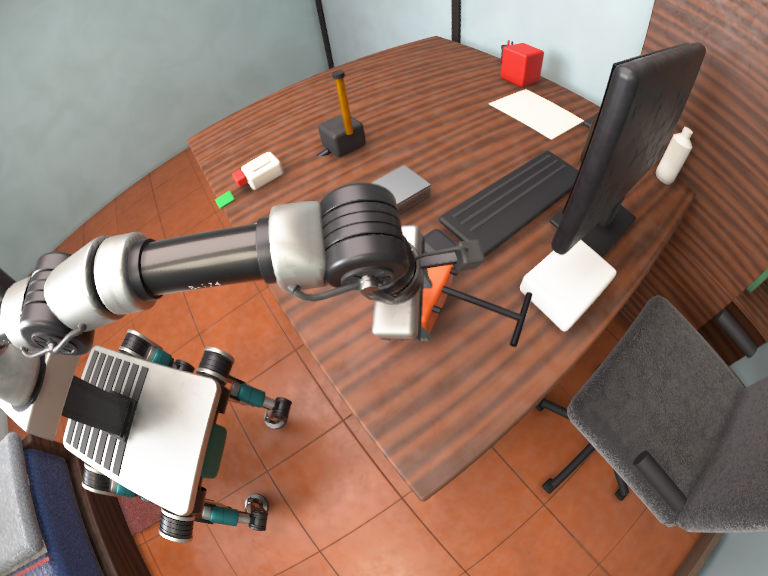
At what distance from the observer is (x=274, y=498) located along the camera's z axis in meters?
1.141

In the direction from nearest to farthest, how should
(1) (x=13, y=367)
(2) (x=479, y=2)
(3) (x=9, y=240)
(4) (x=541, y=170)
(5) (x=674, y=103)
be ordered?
1. (1) (x=13, y=367)
2. (5) (x=674, y=103)
3. (4) (x=541, y=170)
4. (2) (x=479, y=2)
5. (3) (x=9, y=240)

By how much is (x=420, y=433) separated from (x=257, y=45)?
3011 millimetres

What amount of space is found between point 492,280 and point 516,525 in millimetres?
983

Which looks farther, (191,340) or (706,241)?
(191,340)

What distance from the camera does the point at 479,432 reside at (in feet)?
1.726

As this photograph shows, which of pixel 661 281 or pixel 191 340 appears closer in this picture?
pixel 661 281

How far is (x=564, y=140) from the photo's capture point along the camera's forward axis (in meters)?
0.903

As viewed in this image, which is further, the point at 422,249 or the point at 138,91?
the point at 138,91

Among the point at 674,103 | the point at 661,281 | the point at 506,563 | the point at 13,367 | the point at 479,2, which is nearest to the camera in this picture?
the point at 13,367

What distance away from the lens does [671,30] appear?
0.529 meters

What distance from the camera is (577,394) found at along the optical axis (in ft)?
2.458

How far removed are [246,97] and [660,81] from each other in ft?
9.984

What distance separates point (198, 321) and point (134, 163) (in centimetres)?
178.4

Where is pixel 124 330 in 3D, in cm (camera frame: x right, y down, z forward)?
(-148.5, 24.3, 160.8)

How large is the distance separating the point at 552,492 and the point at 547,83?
1.578 m

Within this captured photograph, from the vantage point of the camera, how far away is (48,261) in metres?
0.250

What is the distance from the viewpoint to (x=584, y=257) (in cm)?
62.3

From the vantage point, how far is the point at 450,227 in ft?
2.409

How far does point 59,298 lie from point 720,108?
1.361 meters

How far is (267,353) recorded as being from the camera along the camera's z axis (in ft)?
4.833

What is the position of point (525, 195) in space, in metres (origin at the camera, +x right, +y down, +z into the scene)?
(0.336, -0.220, 0.765)

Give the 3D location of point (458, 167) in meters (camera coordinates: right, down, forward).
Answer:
(0.194, -0.313, 0.859)
